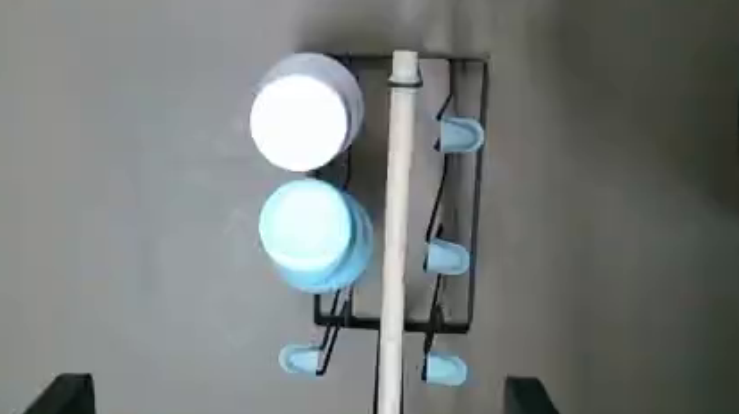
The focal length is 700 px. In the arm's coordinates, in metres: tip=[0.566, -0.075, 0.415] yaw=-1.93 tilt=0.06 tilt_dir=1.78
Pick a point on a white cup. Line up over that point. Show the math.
White cup: at (307, 115)
Where the gripper would land: (364, 142)
Offset right in the picture ≈ -0.028 m
Offset up in the picture ≈ 0.038 m
Picture right, in the arm's axes = (cos(yaw), sin(yaw)) = (cos(-1.93), sin(-1.93)) = (-0.352, -0.936)
Picture up, in the arm's axes = (-sin(yaw), cos(yaw)) = (0.936, -0.352)
Move = offset right × picture right + offset up × picture up = -0.028 × (-0.352, -0.936) + 0.038 × (0.936, -0.352) = (0.045, 0.013) m
Goal = tip + move = (0.566, -0.075) + (0.045, 0.013) = (0.611, -0.062) m
Distance to move = √(0.045² + 0.013²) = 0.047 m
Lined up before moving (within 0.02 m)? 0.047 ≥ 0.02, so no
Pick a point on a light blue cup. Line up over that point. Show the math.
Light blue cup: at (315, 231)
Where the gripper would land: (364, 142)
Offset right in the picture ≈ -0.025 m
Offset up in the picture ≈ -0.034 m
Picture right, in the arm's axes = (cos(yaw), sin(yaw)) = (cos(-1.93), sin(-1.93)) = (-0.352, -0.936)
Picture up, in the arm's axes = (-sin(yaw), cos(yaw)) = (0.936, -0.352)
Move = offset right × picture right + offset up × picture up = -0.025 × (-0.352, -0.936) + (-0.034) × (0.936, -0.352) = (-0.023, 0.035) m
Goal = tip + move = (0.566, -0.075) + (-0.023, 0.035) = (0.543, -0.040) m
Distance to move = √((-0.023)² + 0.035²) = 0.042 m
Lined up before moving (within 0.02 m)? 0.042 ≥ 0.02, so no
